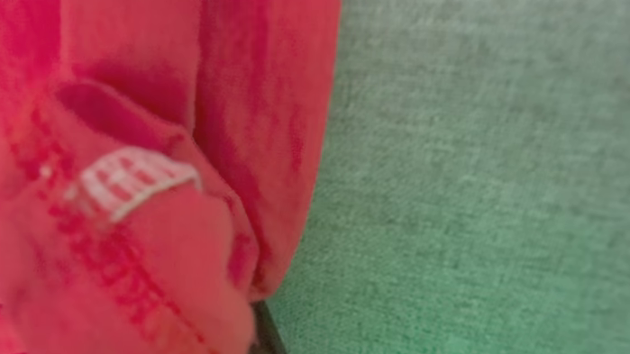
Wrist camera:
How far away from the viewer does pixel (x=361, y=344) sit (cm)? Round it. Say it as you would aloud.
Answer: eight centimetres
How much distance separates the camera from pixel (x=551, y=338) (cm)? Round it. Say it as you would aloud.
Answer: eight centimetres
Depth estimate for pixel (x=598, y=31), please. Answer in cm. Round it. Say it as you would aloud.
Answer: seven centimetres
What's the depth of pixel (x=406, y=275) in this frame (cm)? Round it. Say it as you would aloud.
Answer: eight centimetres
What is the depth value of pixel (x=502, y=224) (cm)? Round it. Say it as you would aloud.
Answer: seven centimetres
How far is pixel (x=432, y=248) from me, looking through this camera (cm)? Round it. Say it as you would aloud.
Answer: eight centimetres
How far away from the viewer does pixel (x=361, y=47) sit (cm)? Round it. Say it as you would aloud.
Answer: seven centimetres
